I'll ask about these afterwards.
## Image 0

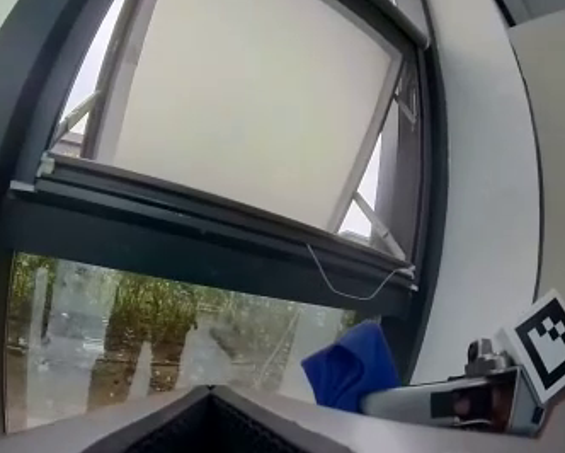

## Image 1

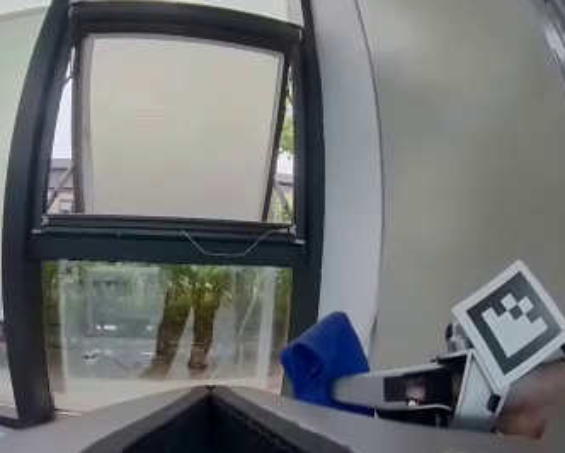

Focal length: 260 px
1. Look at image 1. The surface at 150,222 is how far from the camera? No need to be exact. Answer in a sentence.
I'd say 66 centimeters.
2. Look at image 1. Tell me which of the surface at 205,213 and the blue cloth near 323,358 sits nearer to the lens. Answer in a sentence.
The blue cloth near 323,358 is in front.
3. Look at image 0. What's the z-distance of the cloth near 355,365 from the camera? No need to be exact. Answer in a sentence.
Its depth is about 19 centimeters.
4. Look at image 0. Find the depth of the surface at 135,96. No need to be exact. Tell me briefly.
About 52 centimeters from the camera.
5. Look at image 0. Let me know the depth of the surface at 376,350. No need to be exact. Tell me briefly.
Maybe 20 centimeters.
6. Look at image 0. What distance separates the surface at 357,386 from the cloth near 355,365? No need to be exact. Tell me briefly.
Just about 2 centimeters.
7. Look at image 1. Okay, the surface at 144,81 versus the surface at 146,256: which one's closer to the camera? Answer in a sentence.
It's the surface at 146,256.
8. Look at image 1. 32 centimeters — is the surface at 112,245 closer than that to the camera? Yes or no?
No.
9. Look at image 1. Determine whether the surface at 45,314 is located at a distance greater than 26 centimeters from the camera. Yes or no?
Yes.
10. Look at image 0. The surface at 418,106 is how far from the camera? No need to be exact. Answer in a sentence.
The surface at 418,106 sits about 76 centimeters away.
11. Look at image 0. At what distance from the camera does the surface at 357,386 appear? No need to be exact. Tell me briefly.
19 centimeters, roughly.
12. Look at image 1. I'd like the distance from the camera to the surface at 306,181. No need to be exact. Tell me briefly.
Roughly 87 centimeters.
